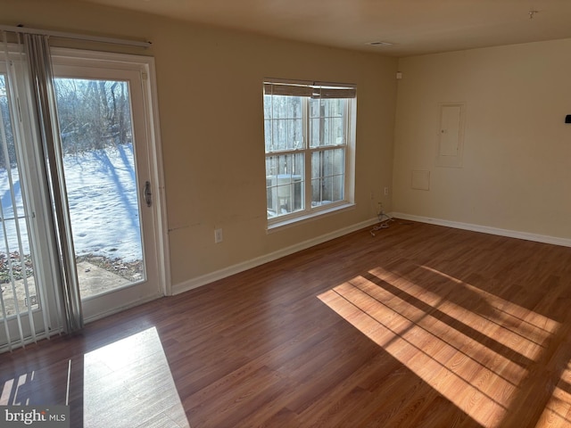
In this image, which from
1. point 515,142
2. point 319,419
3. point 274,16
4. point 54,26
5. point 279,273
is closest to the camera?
point 319,419

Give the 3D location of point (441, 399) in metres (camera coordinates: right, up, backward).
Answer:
(0.86, -1.03, -2.34)

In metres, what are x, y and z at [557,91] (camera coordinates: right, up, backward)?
(3.08, 1.39, -4.79)

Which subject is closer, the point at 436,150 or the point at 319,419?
the point at 319,419

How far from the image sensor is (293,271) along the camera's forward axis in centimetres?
430

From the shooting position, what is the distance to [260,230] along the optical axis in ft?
14.8

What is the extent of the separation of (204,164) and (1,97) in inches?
63.7

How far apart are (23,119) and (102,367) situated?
166cm

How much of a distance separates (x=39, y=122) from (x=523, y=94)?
5.05 metres

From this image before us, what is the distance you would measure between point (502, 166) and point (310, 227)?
2563 millimetres

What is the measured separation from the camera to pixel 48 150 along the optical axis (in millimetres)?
2799

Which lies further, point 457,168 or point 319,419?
point 457,168

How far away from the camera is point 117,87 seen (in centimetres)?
319

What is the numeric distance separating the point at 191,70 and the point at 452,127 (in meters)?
3.67

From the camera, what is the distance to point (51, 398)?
238cm

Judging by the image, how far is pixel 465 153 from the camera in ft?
18.4

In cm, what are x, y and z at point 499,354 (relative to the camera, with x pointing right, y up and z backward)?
(140, -92, -278)

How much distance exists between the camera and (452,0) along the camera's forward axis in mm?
2959

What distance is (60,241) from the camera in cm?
294

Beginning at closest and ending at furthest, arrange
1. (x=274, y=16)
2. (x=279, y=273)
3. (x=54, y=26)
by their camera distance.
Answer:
1. (x=54, y=26)
2. (x=274, y=16)
3. (x=279, y=273)

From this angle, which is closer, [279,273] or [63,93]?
[63,93]

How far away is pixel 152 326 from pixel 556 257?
422 centimetres

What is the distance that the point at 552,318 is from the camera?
3.24 m
